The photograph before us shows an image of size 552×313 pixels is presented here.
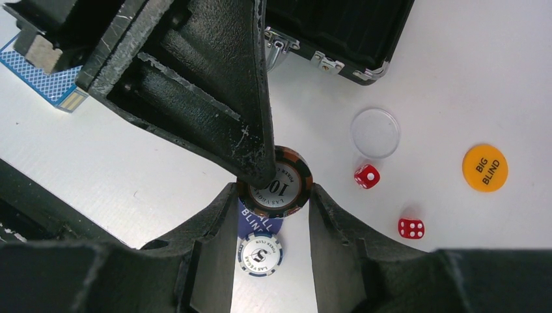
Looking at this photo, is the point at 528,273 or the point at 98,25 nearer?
the point at 528,273

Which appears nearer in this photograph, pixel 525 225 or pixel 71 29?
pixel 71 29

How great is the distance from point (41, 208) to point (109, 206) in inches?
2.22

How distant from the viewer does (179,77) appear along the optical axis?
104mm

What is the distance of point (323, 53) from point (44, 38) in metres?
0.208

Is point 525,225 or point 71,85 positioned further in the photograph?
point 525,225

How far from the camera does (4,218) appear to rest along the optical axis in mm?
237

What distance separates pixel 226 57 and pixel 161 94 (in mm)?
29

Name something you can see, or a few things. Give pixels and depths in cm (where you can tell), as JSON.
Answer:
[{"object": "orange Big Blind disc", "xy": [485, 167], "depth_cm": 28.8}, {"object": "clear round disc", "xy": [375, 132]}, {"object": "blue Small Blind disc", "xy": [259, 223], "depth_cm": 25.8}]

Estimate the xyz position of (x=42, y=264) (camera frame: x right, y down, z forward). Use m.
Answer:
(-0.027, 0.012, 0.032)

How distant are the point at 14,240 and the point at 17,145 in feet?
0.266

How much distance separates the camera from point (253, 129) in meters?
0.119

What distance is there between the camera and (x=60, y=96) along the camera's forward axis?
0.230 m

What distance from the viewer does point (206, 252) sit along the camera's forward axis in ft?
0.224

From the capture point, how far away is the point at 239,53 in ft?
0.344

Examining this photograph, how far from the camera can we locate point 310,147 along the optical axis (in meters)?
0.273

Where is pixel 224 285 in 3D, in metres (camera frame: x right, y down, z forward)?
(-0.017, 0.042, 0.091)

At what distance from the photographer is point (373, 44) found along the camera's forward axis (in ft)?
0.864
